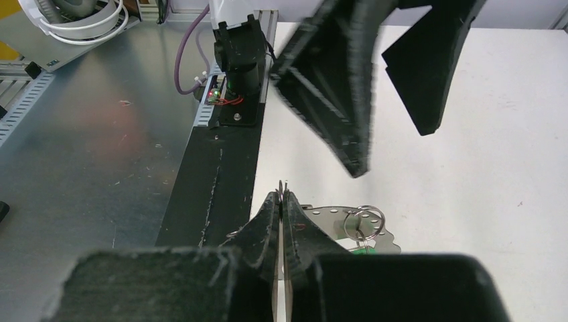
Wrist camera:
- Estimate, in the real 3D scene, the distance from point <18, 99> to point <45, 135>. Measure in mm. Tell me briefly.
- Estimated: 137 mm.
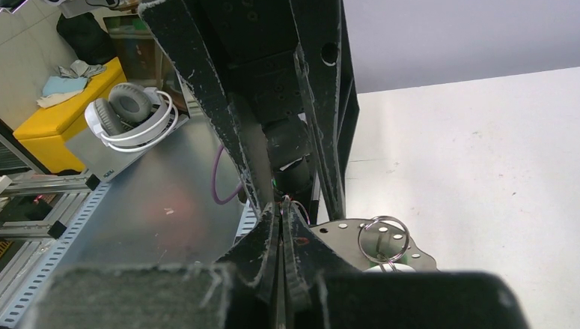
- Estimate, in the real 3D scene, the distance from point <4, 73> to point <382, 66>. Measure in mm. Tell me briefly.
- Estimated: 2606 mm.
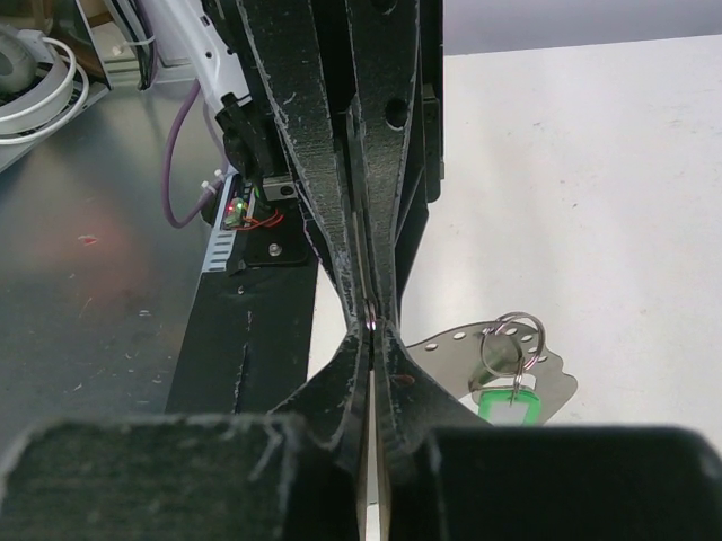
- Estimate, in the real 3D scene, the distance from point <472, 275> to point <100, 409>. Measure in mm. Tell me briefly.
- Estimated: 370 mm.
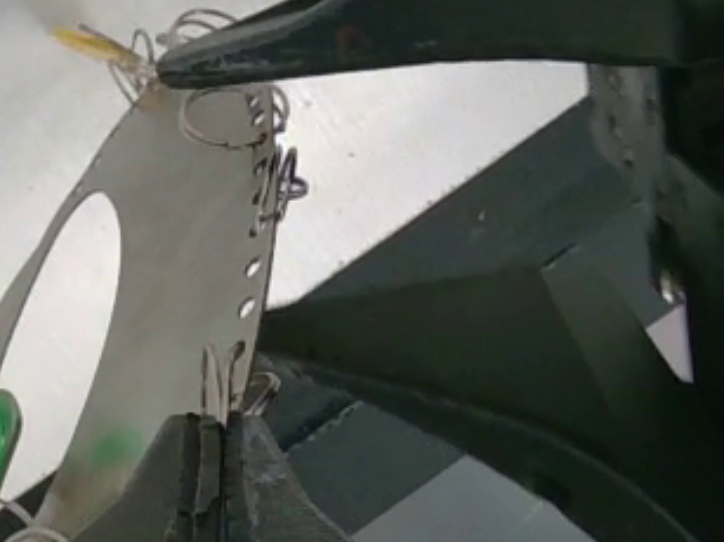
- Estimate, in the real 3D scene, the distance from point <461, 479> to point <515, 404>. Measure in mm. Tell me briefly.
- Estimated: 342 mm.
